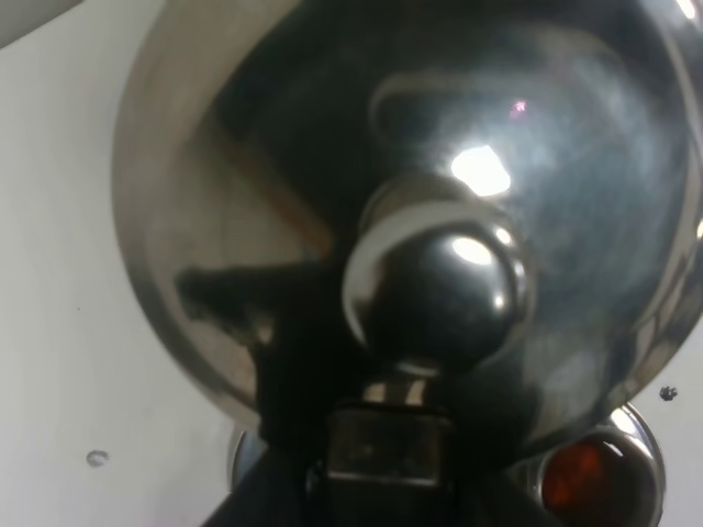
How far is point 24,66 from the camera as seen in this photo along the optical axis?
0.354 meters

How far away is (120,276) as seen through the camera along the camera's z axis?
336 mm

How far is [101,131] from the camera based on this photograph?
35.0 cm

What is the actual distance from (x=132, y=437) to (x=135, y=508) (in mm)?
33

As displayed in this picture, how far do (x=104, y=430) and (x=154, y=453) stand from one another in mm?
27

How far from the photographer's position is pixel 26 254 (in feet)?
1.099

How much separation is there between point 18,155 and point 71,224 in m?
0.048

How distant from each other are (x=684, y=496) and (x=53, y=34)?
403 millimetres

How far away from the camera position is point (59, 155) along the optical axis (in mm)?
346

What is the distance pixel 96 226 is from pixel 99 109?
6.3 cm

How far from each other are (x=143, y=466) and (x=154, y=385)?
3.8 centimetres

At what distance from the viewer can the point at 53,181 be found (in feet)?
1.126

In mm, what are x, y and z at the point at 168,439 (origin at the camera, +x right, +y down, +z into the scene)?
(-88, 88, 328)

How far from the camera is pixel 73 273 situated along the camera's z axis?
1.095 feet

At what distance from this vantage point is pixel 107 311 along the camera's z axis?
1.094 feet

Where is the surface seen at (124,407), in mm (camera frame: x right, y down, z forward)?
(-110, 73, 329)

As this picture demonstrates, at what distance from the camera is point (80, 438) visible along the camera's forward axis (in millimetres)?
326

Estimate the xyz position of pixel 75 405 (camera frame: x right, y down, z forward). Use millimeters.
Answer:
(-134, 71, 329)
